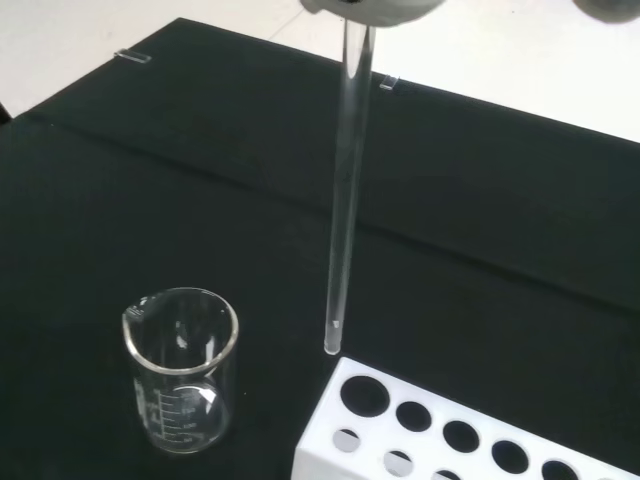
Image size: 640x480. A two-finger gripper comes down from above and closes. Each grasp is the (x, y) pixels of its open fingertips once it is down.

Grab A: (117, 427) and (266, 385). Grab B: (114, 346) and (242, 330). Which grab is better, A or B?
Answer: B

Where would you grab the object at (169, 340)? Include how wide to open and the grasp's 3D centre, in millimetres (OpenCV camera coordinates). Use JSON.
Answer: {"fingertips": [[108, 363], [252, 347]], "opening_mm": 90, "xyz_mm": [-90, 74, 394]}

